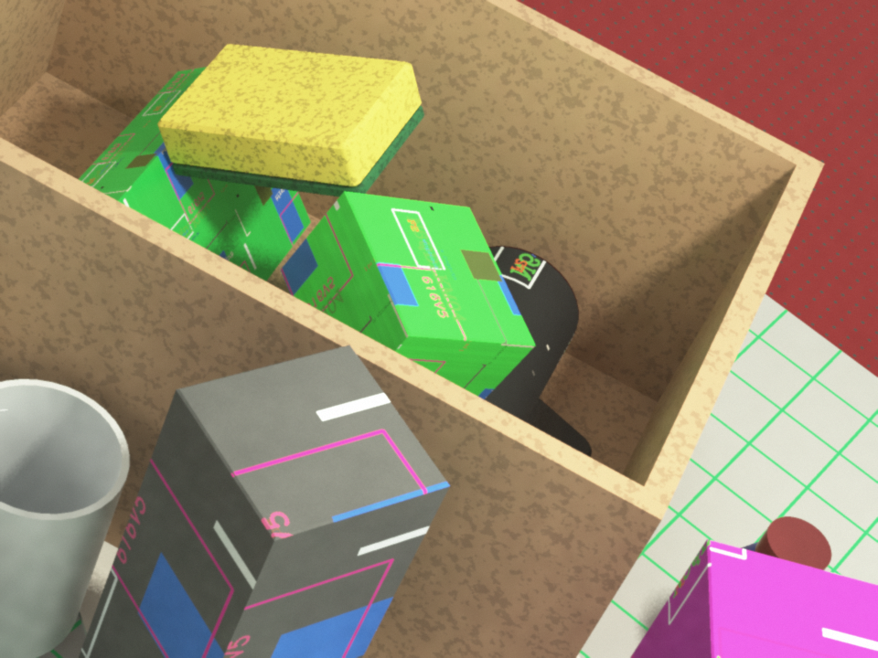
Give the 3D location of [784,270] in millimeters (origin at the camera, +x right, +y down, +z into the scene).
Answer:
(401, -67, 2620)

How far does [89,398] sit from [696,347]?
29.7cm

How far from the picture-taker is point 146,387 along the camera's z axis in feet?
2.98

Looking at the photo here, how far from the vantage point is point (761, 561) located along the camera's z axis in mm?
812

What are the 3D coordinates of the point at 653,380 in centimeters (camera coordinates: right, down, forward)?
(10.8, 2.6, 113.6)

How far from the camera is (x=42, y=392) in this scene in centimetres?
89.7

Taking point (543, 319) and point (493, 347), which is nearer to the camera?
point (493, 347)

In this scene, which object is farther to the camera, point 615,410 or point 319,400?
point 615,410

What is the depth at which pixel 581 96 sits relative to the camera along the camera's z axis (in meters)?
1.05

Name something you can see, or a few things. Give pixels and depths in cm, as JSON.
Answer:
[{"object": "sponge", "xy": [293, 120], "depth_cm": 97.6}]

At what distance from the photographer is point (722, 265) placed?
42.48 inches

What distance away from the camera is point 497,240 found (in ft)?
3.68

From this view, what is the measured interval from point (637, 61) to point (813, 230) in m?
0.32

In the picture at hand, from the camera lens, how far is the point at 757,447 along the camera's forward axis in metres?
1.15

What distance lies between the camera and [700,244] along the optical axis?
107.7 cm

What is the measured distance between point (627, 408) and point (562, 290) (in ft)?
0.28

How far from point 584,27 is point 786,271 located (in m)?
0.43

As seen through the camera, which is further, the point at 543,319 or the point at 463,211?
the point at 543,319
